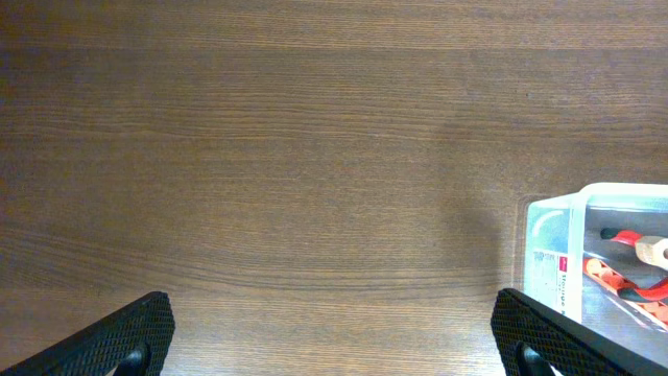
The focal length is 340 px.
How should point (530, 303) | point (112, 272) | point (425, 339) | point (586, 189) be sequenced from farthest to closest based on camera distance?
1. point (112, 272)
2. point (425, 339)
3. point (586, 189)
4. point (530, 303)

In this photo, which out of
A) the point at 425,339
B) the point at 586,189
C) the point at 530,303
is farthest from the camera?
the point at 425,339

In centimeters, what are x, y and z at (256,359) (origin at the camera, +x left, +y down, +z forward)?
(8.5, 18.2, 35.9)

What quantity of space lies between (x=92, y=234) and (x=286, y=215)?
0.733 ft

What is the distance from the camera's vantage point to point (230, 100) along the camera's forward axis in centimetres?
38.7

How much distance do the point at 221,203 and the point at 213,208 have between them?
0.011 meters

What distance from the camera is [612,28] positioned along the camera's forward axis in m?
0.374

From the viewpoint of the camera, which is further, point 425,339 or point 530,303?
point 425,339

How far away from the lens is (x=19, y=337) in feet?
1.227

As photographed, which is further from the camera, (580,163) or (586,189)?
(580,163)

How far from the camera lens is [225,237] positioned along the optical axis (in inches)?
14.67

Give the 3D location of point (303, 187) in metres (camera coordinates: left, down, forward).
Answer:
(0.036, -0.001, 0.374)

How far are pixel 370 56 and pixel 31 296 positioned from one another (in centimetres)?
46.7

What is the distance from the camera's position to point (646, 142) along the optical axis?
0.361 meters

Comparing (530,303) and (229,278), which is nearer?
(530,303)

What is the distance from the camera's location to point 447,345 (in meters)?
0.351

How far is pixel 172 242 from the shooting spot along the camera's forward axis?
37.5 centimetres

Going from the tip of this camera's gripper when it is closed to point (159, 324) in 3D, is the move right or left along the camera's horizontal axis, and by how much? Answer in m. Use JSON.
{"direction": "left", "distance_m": 0.046}

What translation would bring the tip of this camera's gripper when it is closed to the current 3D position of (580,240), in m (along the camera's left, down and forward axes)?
(-0.189, 0.006, 0.162)

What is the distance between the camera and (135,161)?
386mm

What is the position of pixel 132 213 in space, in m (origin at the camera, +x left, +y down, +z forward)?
(0.230, 0.028, 0.380)

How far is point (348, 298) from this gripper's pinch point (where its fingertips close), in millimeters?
278

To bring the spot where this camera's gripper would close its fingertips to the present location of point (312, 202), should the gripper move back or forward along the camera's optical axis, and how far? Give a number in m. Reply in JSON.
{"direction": "forward", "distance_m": 0.276}

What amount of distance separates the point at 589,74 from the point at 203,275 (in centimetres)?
47.9

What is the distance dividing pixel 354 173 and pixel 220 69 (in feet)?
0.646

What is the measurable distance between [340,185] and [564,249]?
0.697 ft

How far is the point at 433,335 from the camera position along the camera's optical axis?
353mm
